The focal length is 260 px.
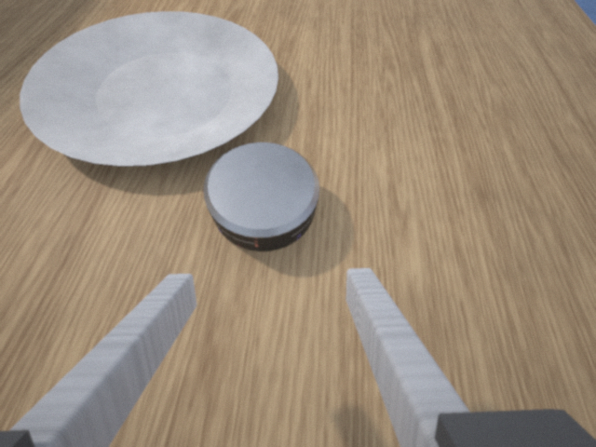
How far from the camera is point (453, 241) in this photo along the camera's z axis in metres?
0.212

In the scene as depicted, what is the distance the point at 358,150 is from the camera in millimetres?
253

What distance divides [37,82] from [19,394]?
26.5 cm

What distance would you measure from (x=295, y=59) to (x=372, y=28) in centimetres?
13.6

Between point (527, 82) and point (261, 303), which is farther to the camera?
point (527, 82)

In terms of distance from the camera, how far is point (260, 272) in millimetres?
191

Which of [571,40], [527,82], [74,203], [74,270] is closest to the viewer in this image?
[74,270]

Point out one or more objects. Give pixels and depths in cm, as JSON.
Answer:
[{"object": "can", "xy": [262, 196], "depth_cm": 18.1}, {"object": "plate", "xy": [148, 88], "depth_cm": 27.1}]

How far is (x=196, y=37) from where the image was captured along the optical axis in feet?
1.005

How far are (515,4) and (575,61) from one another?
6.25 inches

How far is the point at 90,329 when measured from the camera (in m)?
0.167

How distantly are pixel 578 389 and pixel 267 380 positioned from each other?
0.202 metres

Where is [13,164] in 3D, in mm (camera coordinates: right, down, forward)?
(-248, -51, 223)

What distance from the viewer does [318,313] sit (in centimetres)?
18.0

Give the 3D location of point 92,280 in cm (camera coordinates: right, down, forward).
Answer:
(-14.6, 4.1, 18.1)

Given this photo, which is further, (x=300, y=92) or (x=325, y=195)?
(x=300, y=92)

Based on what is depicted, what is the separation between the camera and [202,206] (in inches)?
8.43

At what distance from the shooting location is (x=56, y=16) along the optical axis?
1.086 feet
